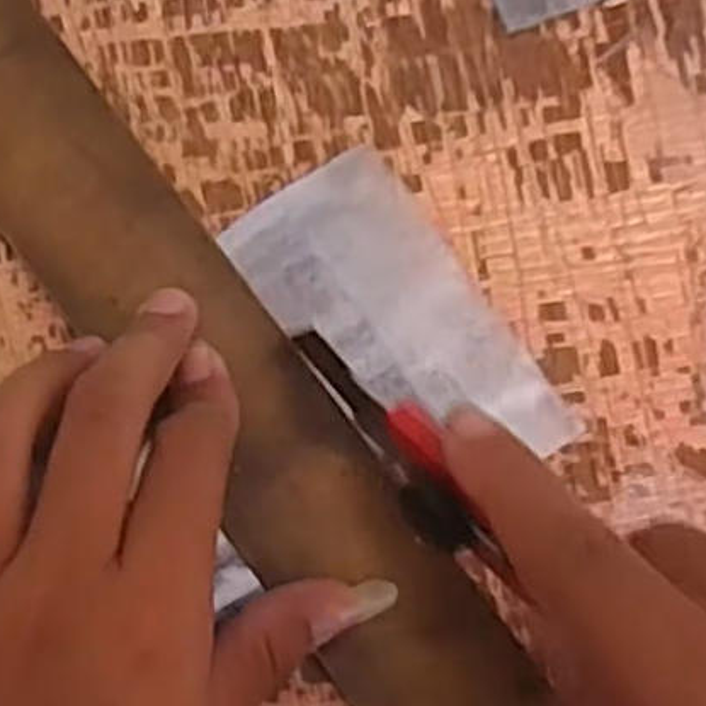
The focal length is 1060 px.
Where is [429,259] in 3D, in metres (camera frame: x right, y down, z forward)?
(0.020, -0.025, 0.322)

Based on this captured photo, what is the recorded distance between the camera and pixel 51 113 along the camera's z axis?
31.0 cm

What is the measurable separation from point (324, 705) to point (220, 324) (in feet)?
0.366

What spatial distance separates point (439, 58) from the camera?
0.340 metres

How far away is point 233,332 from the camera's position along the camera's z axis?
303 millimetres

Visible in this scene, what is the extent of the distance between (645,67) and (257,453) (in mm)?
165

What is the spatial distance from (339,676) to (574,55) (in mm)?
196

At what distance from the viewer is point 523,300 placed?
0.327 meters

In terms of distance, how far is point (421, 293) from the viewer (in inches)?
12.53

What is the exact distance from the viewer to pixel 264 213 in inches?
12.50

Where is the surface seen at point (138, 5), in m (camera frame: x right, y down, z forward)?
(-0.065, -0.101, 0.328)

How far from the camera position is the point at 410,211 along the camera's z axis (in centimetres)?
32.6

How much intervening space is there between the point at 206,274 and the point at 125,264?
23 mm

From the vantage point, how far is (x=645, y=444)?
32.3 cm

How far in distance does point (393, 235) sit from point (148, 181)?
72 millimetres

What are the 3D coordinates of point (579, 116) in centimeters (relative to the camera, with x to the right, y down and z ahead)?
(6.4, -6.7, 34.3)

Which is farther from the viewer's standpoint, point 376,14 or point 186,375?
point 376,14

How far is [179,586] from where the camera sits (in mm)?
231

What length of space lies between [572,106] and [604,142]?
0.047 feet
